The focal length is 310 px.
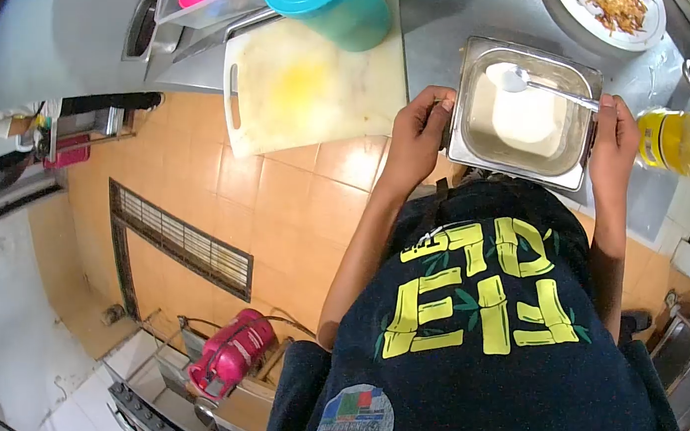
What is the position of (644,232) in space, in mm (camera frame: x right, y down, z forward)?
(504, 16, 331)

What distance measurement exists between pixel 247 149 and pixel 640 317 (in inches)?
71.86

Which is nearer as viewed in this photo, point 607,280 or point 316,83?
point 607,280

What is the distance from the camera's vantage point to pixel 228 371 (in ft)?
4.576

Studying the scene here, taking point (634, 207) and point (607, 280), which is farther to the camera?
point (634, 207)

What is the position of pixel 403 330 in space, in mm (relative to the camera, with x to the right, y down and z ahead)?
(50, 102, 255)

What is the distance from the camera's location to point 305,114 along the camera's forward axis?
1.594 feet

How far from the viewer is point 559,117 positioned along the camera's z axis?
331mm

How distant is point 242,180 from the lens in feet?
5.210

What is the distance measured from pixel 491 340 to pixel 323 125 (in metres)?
0.400

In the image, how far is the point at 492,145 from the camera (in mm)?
391

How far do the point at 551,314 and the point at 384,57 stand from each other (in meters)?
0.410

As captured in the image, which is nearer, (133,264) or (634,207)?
(634,207)

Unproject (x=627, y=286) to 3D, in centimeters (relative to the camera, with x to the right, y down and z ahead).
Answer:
(142.0, 34.4, 102.1)

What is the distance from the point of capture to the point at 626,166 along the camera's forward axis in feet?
0.727

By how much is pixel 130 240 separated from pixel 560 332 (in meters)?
2.647

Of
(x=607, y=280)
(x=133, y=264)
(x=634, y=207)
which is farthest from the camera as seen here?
(x=133, y=264)

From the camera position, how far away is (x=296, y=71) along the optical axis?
47.4cm

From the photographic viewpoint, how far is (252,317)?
1670mm

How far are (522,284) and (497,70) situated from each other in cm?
26.0

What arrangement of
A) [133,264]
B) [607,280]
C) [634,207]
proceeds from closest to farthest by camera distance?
[607,280] < [634,207] < [133,264]

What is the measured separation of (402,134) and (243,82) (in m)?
0.351

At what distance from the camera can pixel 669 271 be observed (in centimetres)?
86.6
